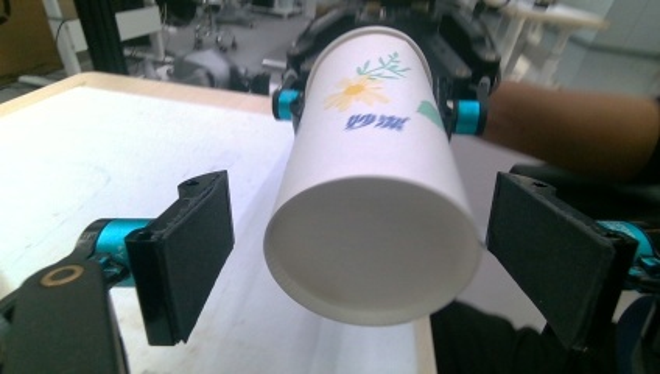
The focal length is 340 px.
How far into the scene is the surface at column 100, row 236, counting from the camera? ~7.4 cm.
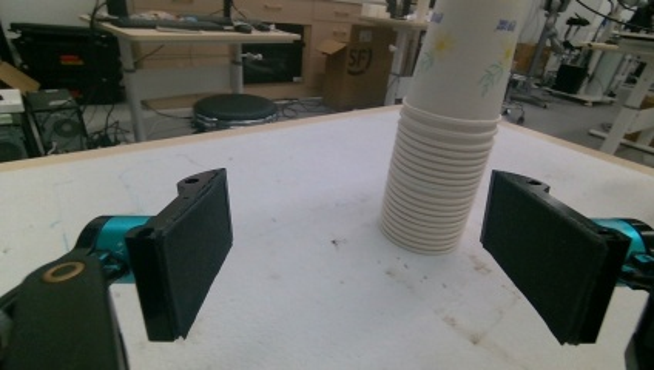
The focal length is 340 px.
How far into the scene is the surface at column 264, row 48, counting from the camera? ~262.0 cm.
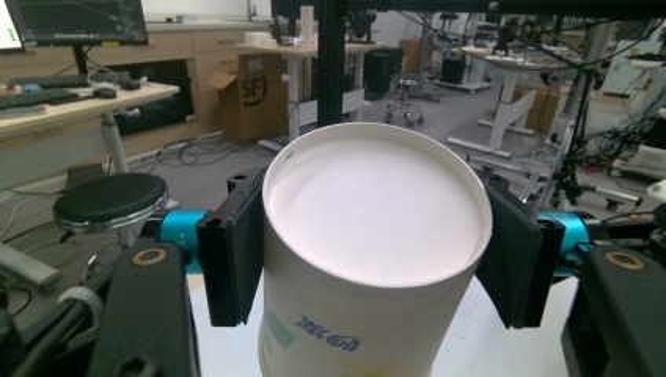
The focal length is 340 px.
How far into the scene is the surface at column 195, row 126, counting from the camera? ~270.9 cm.
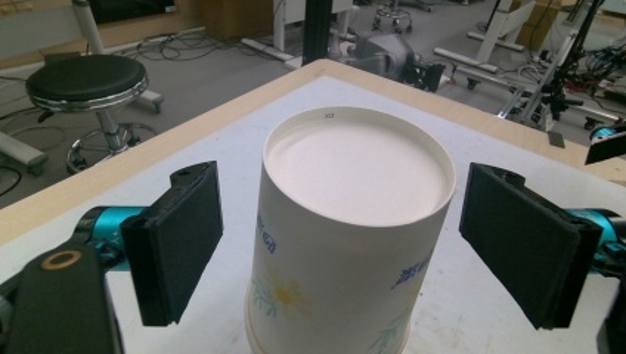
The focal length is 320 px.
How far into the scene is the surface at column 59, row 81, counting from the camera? ~91.2 cm.
